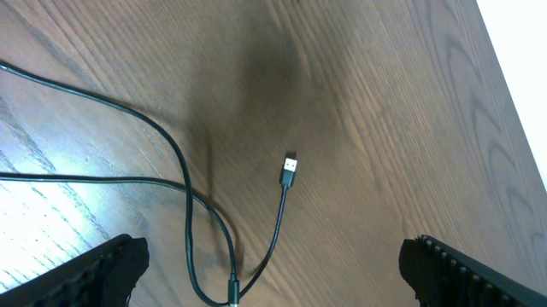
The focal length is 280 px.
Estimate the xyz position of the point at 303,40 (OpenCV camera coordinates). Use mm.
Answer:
(32, -129, 313)

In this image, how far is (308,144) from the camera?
1.055 ft

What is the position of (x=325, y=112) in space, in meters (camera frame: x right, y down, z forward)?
(0.058, -0.050, 0.329)

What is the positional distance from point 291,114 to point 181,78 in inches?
4.76

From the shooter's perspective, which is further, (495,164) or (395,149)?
(495,164)

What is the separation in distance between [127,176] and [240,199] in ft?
0.354

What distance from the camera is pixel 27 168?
21.4 cm

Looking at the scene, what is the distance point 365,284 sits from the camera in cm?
36.7

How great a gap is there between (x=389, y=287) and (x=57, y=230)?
15.54 inches

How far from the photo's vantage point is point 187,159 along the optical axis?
26.4 cm

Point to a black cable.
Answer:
[275, 230]

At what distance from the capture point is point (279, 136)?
0.305 meters

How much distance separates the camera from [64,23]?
22.0cm

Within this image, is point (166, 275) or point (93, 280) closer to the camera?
point (93, 280)

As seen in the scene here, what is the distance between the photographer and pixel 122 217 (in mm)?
243

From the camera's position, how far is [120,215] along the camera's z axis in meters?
0.242

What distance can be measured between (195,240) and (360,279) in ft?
0.741

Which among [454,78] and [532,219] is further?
[532,219]
